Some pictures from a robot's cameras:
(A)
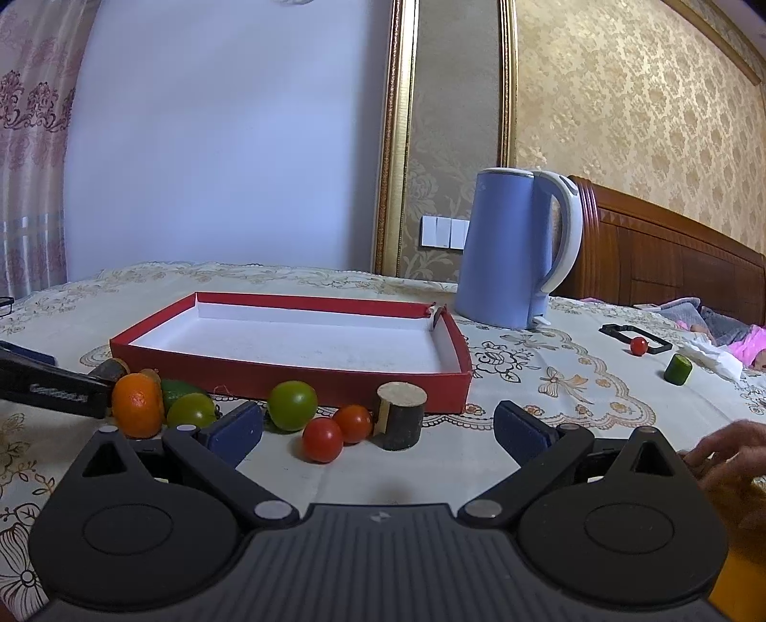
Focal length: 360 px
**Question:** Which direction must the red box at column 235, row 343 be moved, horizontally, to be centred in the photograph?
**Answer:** Right

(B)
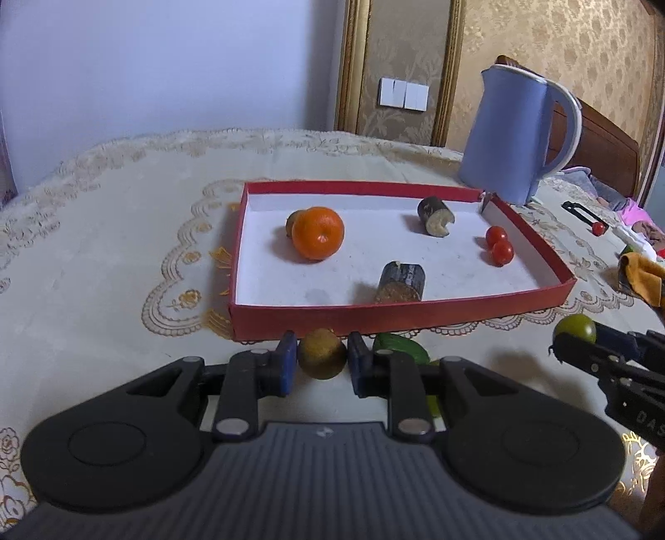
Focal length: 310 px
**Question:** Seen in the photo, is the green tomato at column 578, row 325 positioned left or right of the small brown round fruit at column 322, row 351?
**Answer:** Right

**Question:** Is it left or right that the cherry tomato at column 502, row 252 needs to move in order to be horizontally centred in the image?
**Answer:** Left

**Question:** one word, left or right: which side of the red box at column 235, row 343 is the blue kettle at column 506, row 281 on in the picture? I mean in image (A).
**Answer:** Right

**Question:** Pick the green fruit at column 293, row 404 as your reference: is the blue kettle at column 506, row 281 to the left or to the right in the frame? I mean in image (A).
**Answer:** Right

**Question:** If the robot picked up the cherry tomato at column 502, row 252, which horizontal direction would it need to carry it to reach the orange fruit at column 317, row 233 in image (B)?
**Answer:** Left

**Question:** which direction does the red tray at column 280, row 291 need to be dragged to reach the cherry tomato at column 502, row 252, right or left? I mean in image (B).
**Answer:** Right

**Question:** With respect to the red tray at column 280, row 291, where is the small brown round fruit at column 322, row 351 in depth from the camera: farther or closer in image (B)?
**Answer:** Closer

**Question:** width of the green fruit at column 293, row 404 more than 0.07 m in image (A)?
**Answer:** Nope

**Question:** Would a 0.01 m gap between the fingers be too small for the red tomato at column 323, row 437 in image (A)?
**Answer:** Yep

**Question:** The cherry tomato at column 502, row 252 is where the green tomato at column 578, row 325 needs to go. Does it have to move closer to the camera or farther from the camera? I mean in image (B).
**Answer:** Farther

